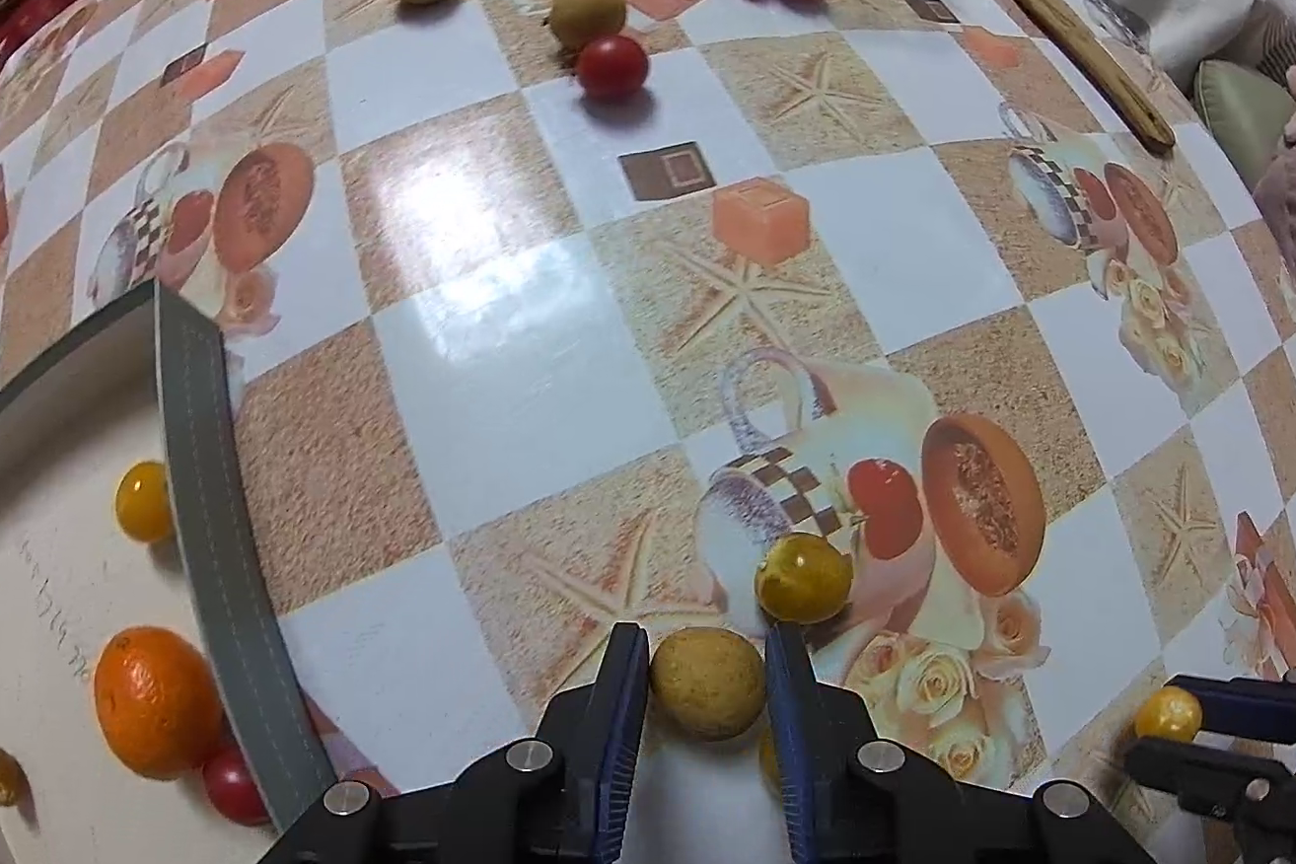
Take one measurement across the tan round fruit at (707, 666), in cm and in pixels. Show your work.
Physical size ~ 2.5 cm
Edge pixels: (707, 626), (707, 741)
Apparent size = 741 - 626 = 115 px
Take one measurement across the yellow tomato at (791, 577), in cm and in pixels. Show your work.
Physical size ~ 2.2 cm
Edge pixels: (756, 572), (851, 587)
Apparent size = sqrt((851 - 756)**2 + (587 - 572)**2) = 96 px
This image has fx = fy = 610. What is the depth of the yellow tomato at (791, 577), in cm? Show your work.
Depth = focal length * physical size / apparent size = 610 * 2.2 / 96 = 14.0 cm
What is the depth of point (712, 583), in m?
0.148
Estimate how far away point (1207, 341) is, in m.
0.197
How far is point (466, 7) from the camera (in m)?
0.168
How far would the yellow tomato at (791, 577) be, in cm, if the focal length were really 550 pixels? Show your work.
Depth = focal length * physical size / apparent size = 550 * 2.2 / 96 = 12.6 cm
